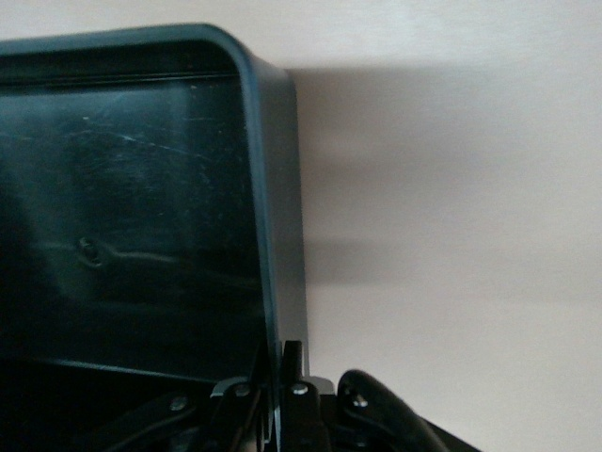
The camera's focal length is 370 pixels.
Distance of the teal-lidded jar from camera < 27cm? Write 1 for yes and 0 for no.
I can't find the teal-lidded jar in this picture.
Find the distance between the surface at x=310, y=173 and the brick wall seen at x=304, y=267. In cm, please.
I can't tell, because I don't see any brick wall.
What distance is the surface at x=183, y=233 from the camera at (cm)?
The surface at x=183, y=233 sits 23.6cm from the camera.
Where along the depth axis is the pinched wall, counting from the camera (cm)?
The pinched wall lies at roughly 11.8cm from the camera.
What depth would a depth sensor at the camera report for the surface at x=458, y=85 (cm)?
The camera's distance to the surface at x=458, y=85 comes out to 18.8cm.
